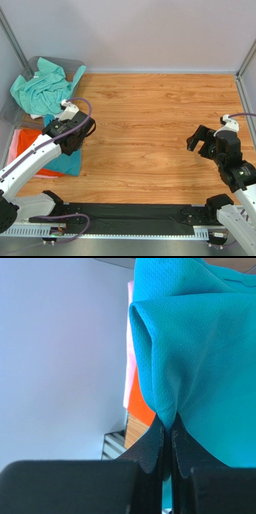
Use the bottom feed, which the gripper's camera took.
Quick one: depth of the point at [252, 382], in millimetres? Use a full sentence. The distance between the lens and the point at [252, 382] is 153 mm.
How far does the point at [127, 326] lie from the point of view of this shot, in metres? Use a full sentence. Relative to the camera, the point at [127, 326] sits at a depth of 0.469 m.
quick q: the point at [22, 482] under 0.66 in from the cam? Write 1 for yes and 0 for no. 0
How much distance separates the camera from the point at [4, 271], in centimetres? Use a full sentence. From the lens, the point at [4, 271] is about 33.4 cm away.
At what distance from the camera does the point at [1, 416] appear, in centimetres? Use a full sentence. From where the picture was taken, the point at [1, 416] is about 39.3 cm away.
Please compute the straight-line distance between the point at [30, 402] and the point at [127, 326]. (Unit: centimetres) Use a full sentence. The point at [30, 402] and the point at [127, 326] sit about 22.2 cm from each other.
